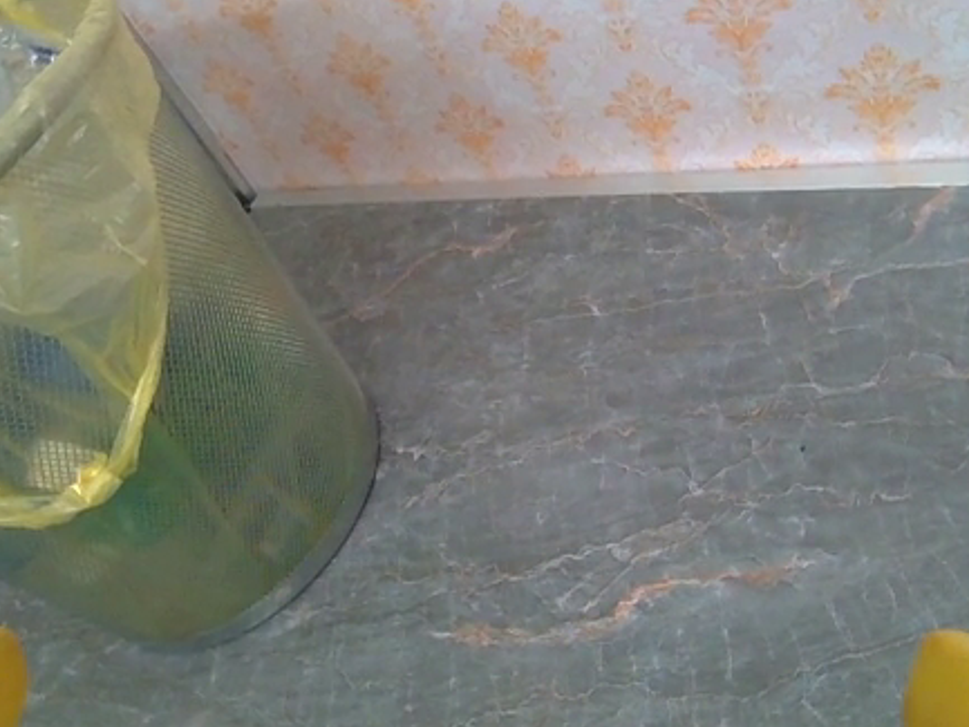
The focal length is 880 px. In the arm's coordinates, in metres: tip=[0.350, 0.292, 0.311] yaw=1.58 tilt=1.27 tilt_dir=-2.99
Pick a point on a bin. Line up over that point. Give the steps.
Bin: pixel (189, 374)
Spot straight below the gripper: below the image
Gap right in the image ~ -0.175 m
Gap up in the image ~ 0.205 m
Image right, in the arm's axes = (cos(yaw), sin(yaw)) = (cos(1.58), sin(1.58)) = (-0.009, 1.000)
Image up, in the arm's axes = (-sin(yaw), cos(yaw)) = (-1.000, -0.009)
Move = gap right * image right + gap up * image up = -0.175 * (-0.009, 1.000) + 0.205 * (-1.000, -0.009) = (-0.203, -0.177) m
Target = tip + move = (0.350, 0.292) + (-0.203, -0.177) = (0.147, 0.115) m
Distance to move = sqrt((-0.203)**2 + (-0.177)**2) = 0.269 m
Lined up before the move (within 0.02 m)? 0.269 >= 0.02, so no
